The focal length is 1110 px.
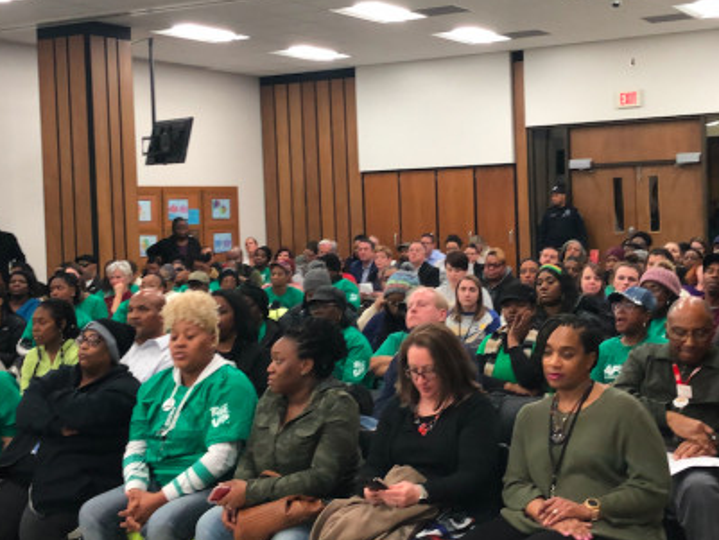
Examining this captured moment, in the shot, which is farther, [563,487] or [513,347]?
[513,347]

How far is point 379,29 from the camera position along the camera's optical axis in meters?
14.3

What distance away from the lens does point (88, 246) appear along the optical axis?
13676mm

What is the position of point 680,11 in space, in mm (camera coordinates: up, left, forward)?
(3239, -4026, 13624)

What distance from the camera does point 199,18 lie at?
13.2 meters

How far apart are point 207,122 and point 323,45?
295 cm

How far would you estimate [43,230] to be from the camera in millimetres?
15102

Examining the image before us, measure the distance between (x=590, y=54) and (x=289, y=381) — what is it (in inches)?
500

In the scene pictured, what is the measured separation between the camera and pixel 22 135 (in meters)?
14.8

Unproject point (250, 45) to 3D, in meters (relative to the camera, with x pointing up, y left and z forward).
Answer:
(3.12, 1.52, 15.41)

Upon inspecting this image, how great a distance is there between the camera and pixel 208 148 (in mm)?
17817

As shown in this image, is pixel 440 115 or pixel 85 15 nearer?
pixel 85 15

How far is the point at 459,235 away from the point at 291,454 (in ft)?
43.8

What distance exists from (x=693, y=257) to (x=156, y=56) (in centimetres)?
952

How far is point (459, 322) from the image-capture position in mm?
6361

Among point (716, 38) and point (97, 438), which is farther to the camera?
point (716, 38)

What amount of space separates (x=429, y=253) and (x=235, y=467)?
28.8 ft

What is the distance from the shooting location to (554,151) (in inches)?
648

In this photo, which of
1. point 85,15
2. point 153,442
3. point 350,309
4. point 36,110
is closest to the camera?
point 153,442

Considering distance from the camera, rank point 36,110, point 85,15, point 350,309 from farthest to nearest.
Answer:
point 36,110, point 85,15, point 350,309

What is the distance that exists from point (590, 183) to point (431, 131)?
8.81 feet

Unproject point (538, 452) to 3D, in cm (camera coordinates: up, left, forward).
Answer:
(-61, -60, 368)

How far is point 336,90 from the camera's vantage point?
1812 centimetres
